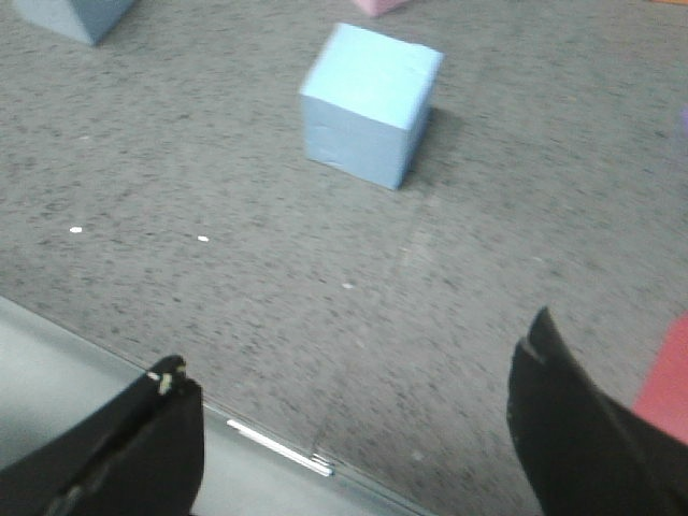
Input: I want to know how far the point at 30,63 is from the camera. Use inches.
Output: The point at 30,63 lies at roughly 14.2 inches from the camera.
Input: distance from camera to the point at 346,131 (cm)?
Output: The point at 346,131 sits 29.4 centimetres from the camera.
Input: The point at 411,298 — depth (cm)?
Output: In camera coordinates, the point at 411,298 has a depth of 29.5 centimetres.
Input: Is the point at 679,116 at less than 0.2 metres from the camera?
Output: No
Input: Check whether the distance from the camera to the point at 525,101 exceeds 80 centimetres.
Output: No
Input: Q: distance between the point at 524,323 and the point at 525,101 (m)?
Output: The actual distance between the point at 524,323 and the point at 525,101 is close to 0.156 metres.
